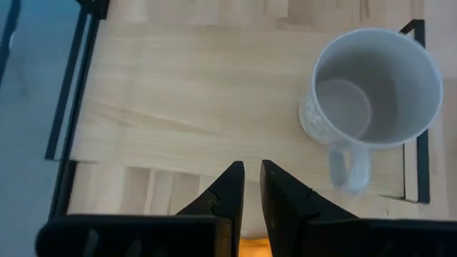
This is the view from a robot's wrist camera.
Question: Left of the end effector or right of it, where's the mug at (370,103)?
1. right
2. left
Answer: 1

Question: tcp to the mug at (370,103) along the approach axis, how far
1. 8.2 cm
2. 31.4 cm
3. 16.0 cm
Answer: 3

